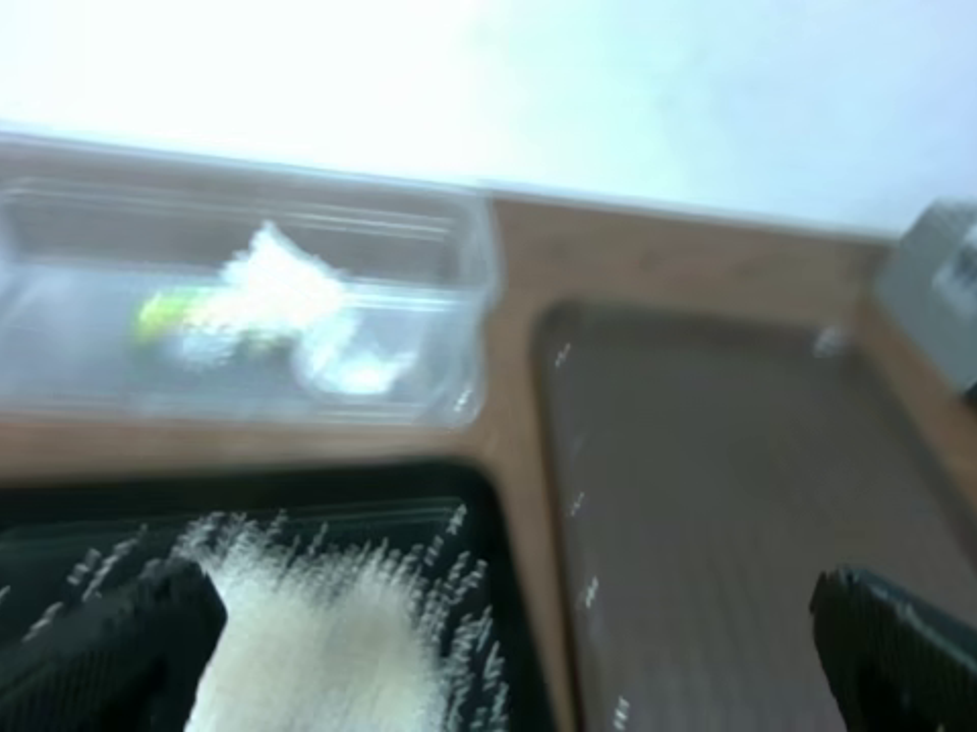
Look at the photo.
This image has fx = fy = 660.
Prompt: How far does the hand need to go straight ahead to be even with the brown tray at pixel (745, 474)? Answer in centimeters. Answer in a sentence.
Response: Along where the gripper points, the separation between its tips and the brown tray at pixel (745, 474) is 30.5 cm.

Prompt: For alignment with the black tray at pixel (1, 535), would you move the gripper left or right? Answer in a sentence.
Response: Measured against the claw, the black tray at pixel (1, 535) lies left.

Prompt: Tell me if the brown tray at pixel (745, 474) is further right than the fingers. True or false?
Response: True.

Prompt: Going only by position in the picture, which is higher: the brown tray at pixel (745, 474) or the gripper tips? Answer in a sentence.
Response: In the picture, the brown tray at pixel (745, 474) appears higher than the gripper tips.

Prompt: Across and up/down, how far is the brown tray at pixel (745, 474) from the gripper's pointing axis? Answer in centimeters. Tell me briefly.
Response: Move 16.0 cm to the right and 19.5 cm down.

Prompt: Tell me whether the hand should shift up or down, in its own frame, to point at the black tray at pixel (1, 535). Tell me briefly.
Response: You'd move down.

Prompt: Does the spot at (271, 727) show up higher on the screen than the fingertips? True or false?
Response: False.

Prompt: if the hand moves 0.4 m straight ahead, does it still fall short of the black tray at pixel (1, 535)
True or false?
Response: False.

